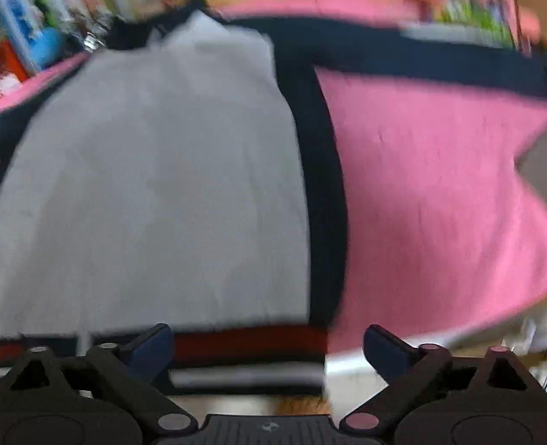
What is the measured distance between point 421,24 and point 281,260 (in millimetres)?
476

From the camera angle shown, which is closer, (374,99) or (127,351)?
(127,351)

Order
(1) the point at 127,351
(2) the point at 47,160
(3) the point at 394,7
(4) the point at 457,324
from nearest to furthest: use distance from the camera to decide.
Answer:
(1) the point at 127,351
(4) the point at 457,324
(2) the point at 47,160
(3) the point at 394,7

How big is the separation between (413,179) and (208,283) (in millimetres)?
196

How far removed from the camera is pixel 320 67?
357 mm

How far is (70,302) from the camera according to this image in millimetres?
219

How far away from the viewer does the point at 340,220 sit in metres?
0.25

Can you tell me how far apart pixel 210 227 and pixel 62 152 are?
24.0 cm

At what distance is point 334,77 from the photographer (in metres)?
0.35

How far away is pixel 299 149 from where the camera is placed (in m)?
0.28

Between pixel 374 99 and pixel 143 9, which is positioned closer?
pixel 374 99

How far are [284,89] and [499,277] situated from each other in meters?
0.28

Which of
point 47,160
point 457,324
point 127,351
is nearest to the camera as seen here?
point 127,351

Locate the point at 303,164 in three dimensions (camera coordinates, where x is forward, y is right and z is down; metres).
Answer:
(0.272, 0.026, -0.050)

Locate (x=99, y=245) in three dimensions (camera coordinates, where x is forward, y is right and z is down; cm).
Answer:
(24.3, -14.8, 1.8)

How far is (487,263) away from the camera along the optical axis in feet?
0.73

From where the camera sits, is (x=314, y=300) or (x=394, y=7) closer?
(x=314, y=300)

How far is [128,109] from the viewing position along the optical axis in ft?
1.11

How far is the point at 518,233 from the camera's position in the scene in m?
0.23

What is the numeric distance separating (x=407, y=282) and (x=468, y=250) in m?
0.07

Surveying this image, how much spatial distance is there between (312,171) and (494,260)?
0.18 meters

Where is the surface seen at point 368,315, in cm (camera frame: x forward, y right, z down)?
(21.5, 6.8, 6.6)

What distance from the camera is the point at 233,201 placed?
0.25 metres
